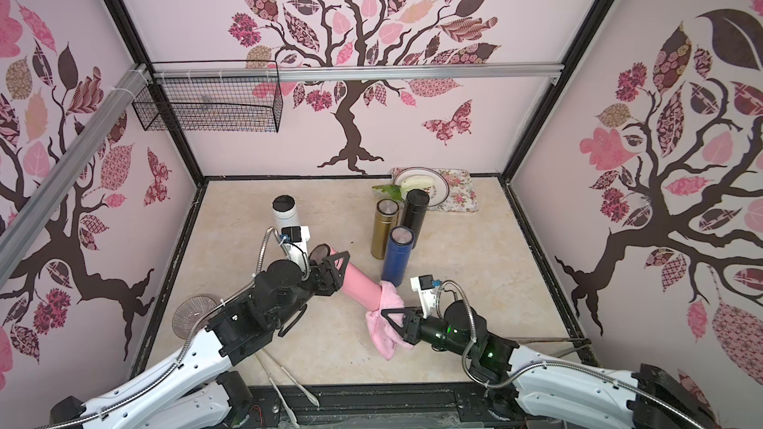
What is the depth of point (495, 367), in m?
0.60
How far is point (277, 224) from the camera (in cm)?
90.0
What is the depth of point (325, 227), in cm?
109.0
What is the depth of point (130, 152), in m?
0.87
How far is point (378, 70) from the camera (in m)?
0.95
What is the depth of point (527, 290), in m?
0.95
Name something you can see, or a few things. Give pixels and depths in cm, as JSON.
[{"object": "gold thermos", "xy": [387, 211], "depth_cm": 85.9}, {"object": "black base rail", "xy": [328, 408], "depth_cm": 76.3}, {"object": "toy napa cabbage", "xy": [409, 183], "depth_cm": 115.5}, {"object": "white round plate", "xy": [425, 179], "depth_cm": 116.8}, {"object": "metal tongs", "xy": [307, 392], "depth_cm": 75.1}, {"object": "horizontal aluminium back bar", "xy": [158, 70], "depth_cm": 93.1}]
